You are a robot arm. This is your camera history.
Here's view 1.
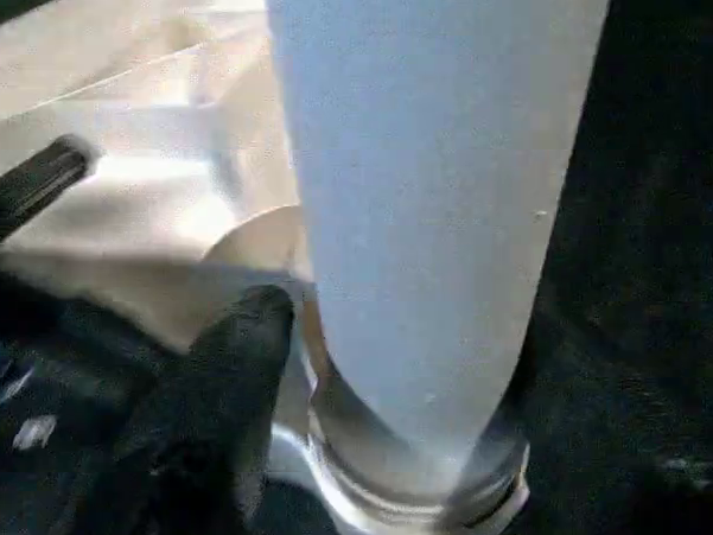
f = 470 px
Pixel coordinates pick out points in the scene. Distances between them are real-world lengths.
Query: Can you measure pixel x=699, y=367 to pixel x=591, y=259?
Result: ~7.0 cm.
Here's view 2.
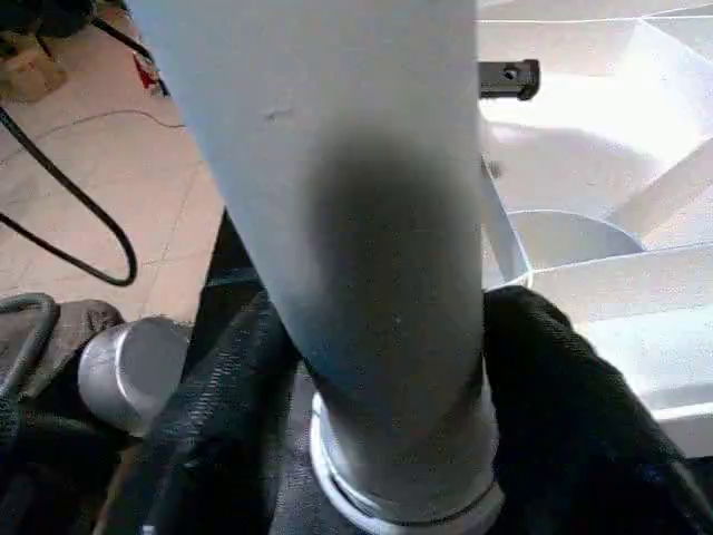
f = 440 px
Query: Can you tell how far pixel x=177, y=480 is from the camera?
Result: ~6.0 cm.
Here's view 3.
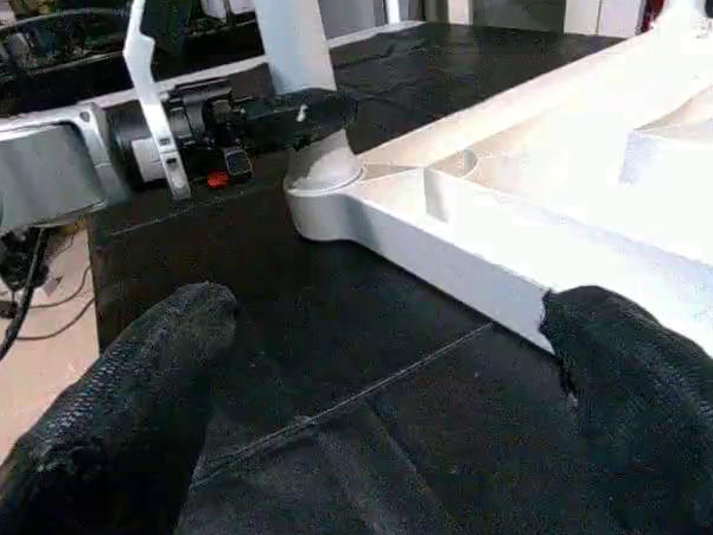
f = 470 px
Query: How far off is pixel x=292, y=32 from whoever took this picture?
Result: ~29.6 cm.
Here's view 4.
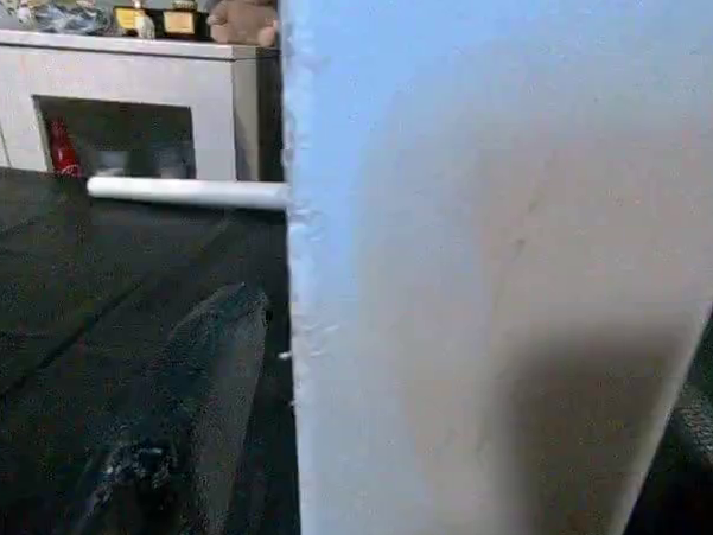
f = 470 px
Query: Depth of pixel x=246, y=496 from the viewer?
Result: ~23.9 cm.
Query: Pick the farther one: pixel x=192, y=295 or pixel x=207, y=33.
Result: Pixel x=207, y=33.
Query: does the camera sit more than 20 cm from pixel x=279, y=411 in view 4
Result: Yes.
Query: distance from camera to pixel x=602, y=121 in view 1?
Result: ~33.1 cm.
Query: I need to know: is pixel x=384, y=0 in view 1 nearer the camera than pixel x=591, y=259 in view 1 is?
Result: Yes.
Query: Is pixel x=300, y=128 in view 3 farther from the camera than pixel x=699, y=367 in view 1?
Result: Yes.
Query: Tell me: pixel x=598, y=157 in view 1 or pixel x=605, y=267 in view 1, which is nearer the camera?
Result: Pixel x=605, y=267 in view 1.
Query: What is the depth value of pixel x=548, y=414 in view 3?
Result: ~20.5 cm.
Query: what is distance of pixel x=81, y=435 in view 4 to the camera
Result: ~26.9 cm.
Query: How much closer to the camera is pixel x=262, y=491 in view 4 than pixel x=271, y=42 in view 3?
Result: 6.0 cm.
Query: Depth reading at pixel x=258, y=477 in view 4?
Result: ~25.0 cm.
